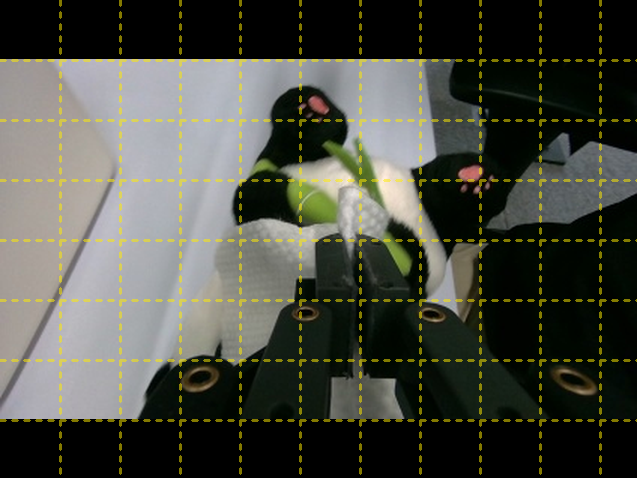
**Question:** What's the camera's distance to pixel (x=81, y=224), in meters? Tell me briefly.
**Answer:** Looks like 0.269 metres.

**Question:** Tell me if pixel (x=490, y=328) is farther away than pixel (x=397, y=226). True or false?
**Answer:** True.

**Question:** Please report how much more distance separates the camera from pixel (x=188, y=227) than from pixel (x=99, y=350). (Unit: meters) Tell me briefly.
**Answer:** 0.052 metres more distance.

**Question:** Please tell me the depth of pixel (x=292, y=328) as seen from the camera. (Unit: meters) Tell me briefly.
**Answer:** Maybe 0.066 metres.

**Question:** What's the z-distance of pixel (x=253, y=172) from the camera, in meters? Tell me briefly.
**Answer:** 0.196 metres or so.

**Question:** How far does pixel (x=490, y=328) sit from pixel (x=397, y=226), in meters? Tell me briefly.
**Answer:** About 0.270 metres.

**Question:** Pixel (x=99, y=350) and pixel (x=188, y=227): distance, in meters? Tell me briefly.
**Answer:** About 0.116 metres, straight-line.

